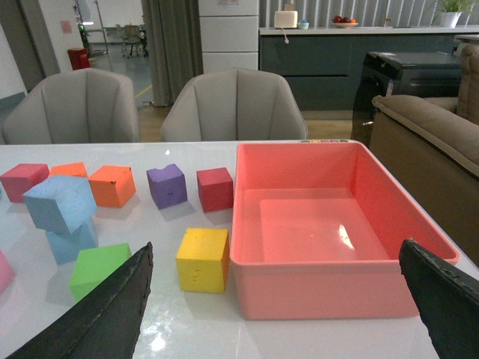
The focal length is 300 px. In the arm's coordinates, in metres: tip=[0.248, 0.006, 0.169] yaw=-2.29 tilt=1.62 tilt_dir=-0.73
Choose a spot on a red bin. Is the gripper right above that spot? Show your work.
Red bin: pixel (329, 288)
Spot straight below the gripper: below the image
Offset right in the image ≈ 0.086 m
Offset up in the image ≈ 0.157 m
Image right, in the arm's axes = (cos(yaw), sin(yaw)) = (cos(-2.29), sin(-2.29)) = (-0.659, -0.752)
Image up, in the arm's axes = (-sin(yaw), cos(yaw)) = (0.752, -0.659)
Move = offset right * image right + offset up * image up = 0.086 * (-0.659, -0.752) + 0.157 * (0.752, -0.659) = (0.061, -0.168) m
Goal = tip + move = (0.248, 0.006) + (0.061, -0.168) = (0.309, -0.162) m
Length of the move = sqrt(0.061^2 + (-0.168)^2) = 0.179 m
Lined up (within 0.02 m)? 0.179 >= 0.02, so no
